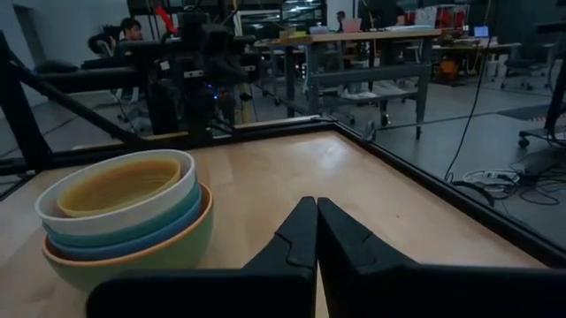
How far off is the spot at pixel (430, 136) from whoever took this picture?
I'd estimate 249 centimeters.

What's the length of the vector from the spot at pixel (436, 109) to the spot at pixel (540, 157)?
My estimate is 126 centimeters.

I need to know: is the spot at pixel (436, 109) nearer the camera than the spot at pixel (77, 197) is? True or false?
False.

